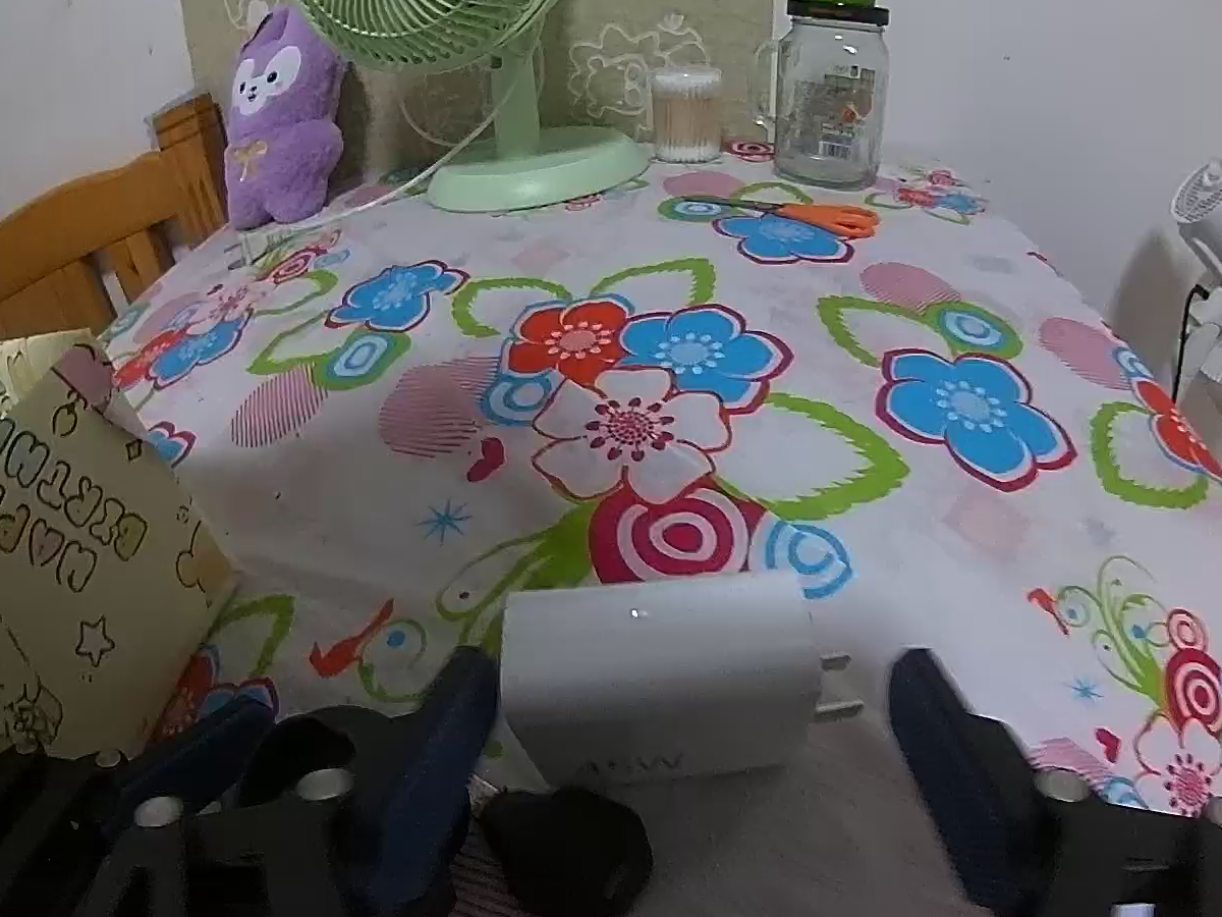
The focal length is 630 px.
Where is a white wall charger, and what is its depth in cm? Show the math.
Location: (667, 683)
Endpoints: (500, 695), (824, 669)
Size in the image = sqrt((824 - 500)**2 + (695 - 669)**2) = 325 px
True size ~ 5.6 cm
Distance from the camera = focal length * true size / size in the image = 630 * 5.6 / 325 = 10.9 cm
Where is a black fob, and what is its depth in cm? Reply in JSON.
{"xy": [575, 856], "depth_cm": 11.2}
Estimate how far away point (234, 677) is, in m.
0.142
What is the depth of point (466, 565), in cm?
17.3
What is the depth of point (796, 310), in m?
0.273
